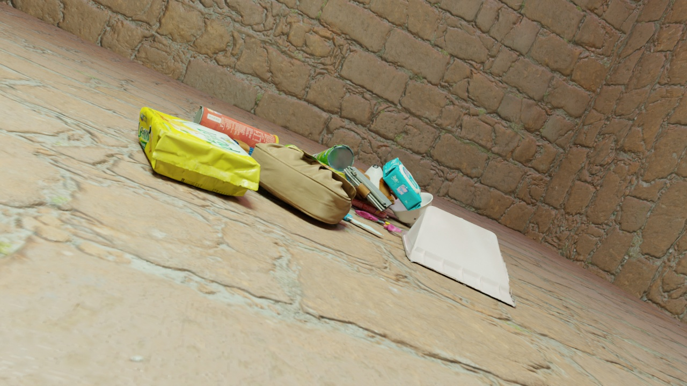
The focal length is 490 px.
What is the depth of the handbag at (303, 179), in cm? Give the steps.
Edges: (252, 151), (349, 209)
Actual size across the view: about 20.4 cm
Size in the image = sqrt((349 - 252)^2 + (209 - 151)^2) = 113 px
Distance = focal length * actual size / size in the image = 490 * 20.4 / 113 = 88.5 cm
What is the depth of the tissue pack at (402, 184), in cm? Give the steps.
Edges: (387, 162), (419, 207)
Actual size across the view: about 14.2 cm
Size in the image = sqrt((419 - 387)^2 + (207 - 162)^2) = 55 px
Distance = focal length * actual size / size in the image = 490 * 14.2 / 55 = 126.5 cm
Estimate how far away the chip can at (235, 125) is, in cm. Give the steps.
Edges: (197, 111), (277, 143)
Actual size across the view: about 21.8 cm
Size in the image = sqrt((277 - 197)^2 + (143 - 111)^2) = 86 px
Distance = focal length * actual size / size in the image = 490 * 21.8 / 86 = 124.2 cm
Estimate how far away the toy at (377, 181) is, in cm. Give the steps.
Edges: (359, 168), (394, 202)
Actual size across the view: about 13.1 cm
Size in the image = sqrt((394 - 359)^2 + (202 - 168)^2) = 49 px
Distance = focal length * actual size / size in the image = 490 * 13.1 / 49 = 131.0 cm
